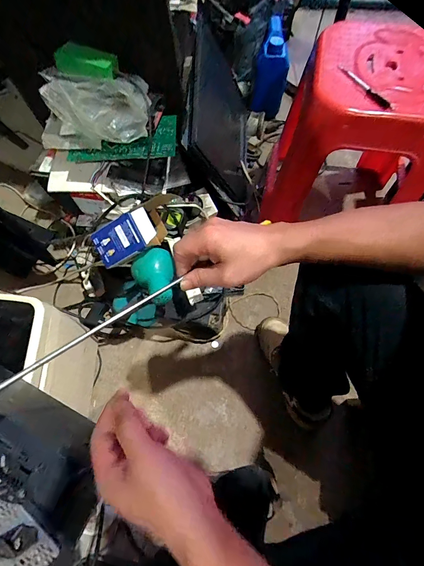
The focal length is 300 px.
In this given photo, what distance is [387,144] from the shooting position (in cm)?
49.5

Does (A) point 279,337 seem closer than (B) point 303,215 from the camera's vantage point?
Yes

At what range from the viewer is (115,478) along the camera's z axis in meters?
0.23

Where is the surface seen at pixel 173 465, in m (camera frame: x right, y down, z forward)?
(-0.032, 0.152, 0.251)

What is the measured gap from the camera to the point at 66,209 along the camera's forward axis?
90.7 cm

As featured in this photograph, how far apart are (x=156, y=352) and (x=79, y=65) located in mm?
662

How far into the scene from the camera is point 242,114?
0.84 metres

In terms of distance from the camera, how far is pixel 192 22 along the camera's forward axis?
0.64m

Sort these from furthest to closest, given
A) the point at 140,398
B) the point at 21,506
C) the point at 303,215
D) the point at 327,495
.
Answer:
1. the point at 303,215
2. the point at 140,398
3. the point at 327,495
4. the point at 21,506

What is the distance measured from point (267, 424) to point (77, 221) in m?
0.80

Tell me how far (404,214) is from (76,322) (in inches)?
25.21

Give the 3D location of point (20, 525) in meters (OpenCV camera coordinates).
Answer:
(-0.161, 0.203, 0.253)

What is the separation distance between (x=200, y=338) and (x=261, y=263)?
523 millimetres

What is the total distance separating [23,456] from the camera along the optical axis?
12.18 inches

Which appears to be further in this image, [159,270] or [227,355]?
[227,355]

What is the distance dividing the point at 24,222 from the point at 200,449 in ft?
2.70

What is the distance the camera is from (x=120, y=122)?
621 millimetres

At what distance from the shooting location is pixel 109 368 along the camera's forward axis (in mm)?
815

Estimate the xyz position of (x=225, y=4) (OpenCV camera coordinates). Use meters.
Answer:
(0.029, -0.605, 0.652)

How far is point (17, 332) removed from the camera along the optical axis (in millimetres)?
546

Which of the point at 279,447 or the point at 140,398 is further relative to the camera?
the point at 140,398

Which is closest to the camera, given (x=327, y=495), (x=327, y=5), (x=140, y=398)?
(x=327, y=5)

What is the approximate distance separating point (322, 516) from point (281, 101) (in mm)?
1026
